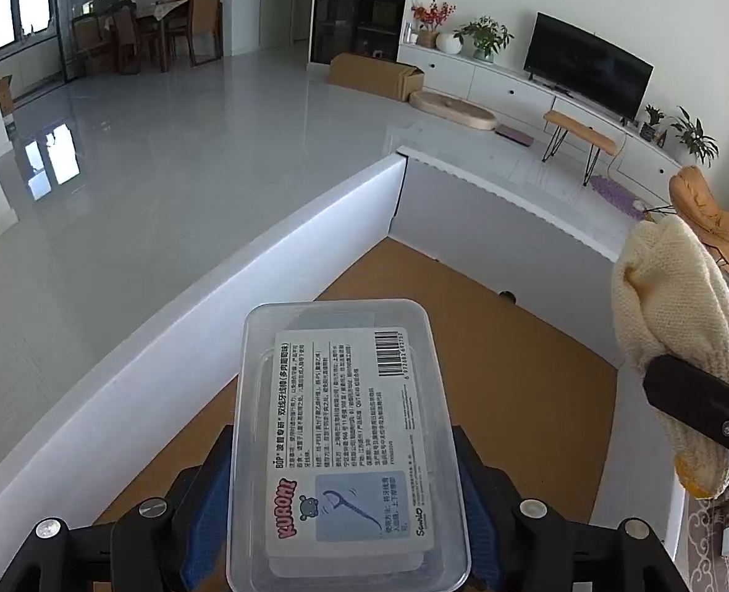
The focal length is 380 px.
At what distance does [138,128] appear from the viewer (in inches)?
75.56

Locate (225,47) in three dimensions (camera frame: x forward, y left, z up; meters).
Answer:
(3.336, 1.453, 2.796)

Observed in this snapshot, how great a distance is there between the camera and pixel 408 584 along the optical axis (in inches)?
2.45

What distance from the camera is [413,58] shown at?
8.230 feet

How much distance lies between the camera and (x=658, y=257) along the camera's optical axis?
0.294 feet

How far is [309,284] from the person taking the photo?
29.1 centimetres

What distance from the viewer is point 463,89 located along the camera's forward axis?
8.072 ft

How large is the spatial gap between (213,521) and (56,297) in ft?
4.474

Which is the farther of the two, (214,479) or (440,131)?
(440,131)

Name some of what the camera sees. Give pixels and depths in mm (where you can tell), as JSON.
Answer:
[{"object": "open white cardboard container", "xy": [225, 304], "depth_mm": 207}, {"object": "cream knitted glove", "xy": [670, 310]}]

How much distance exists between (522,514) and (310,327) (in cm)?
7.1

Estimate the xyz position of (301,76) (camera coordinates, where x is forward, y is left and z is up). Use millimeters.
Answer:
(2760, 484, 1851)

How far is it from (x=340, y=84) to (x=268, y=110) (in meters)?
0.717

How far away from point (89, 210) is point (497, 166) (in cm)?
204.1

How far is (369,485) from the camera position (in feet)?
0.247

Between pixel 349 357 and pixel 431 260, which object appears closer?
pixel 349 357

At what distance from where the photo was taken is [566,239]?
295mm
